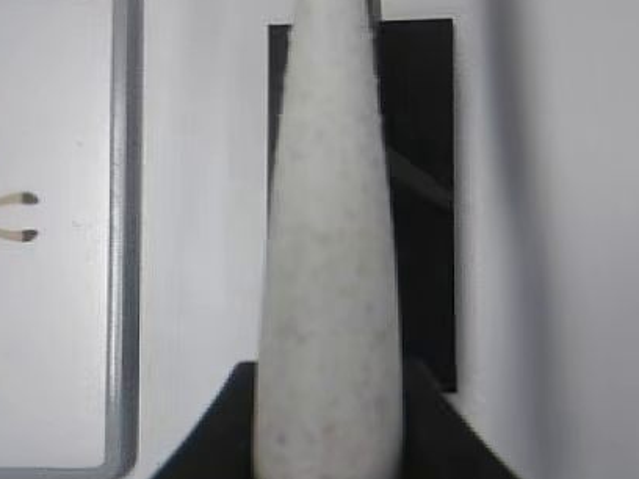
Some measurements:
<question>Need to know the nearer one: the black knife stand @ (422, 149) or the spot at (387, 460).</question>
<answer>the spot at (387, 460)</answer>
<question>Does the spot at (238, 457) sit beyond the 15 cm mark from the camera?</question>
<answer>no</answer>
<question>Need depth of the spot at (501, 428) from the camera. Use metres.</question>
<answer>approx. 0.315 m</answer>
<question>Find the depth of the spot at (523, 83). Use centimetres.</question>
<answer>approx. 32.5 cm</answer>
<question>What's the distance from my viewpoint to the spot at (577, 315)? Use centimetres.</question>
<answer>approx. 31.6 cm</answer>
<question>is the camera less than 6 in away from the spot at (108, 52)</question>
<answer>no</answer>
